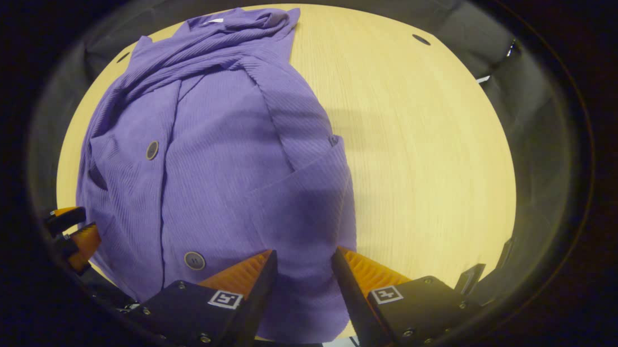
Which one's further back, the spot at pixel x=234, y=149 or the spot at pixel x=388, y=131? In this photo, of the spot at pixel x=234, y=149 and the spot at pixel x=388, y=131, the more distant one is the spot at pixel x=388, y=131.
Checking: how far is the spot at pixel x=306, y=144 from my camera right now, in centimeters? The camera sees the spot at pixel x=306, y=144 at a depth of 13.8cm.
What's the camera's distance to the garment at x=209, y=160, in centimeters? The camera is separated from the garment at x=209, y=160 by 13.9cm.
the depth at the spot at pixel x=171, y=64, in centimeters? From the look of it, the spot at pixel x=171, y=64 is 13.7cm from the camera.
